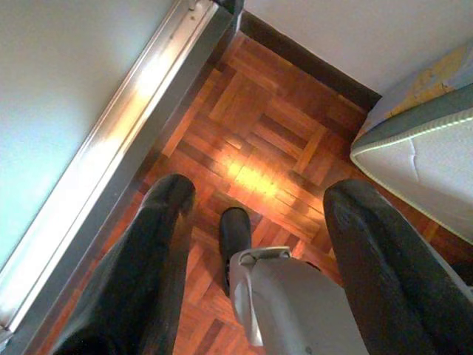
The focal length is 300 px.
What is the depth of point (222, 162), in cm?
66.9
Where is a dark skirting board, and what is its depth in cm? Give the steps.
Location: (310, 62)
Edge pixels: (302, 70), (313, 54)
Size in the image = √((313 − 302)² + (70 − 54)²) = 19 px
Actual size ≈ 4.1 cm
Depth = focal length × actual size / size in the image = 300 × 4.1 / 19 = 64.7 cm
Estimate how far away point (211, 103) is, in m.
0.67
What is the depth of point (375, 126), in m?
0.56
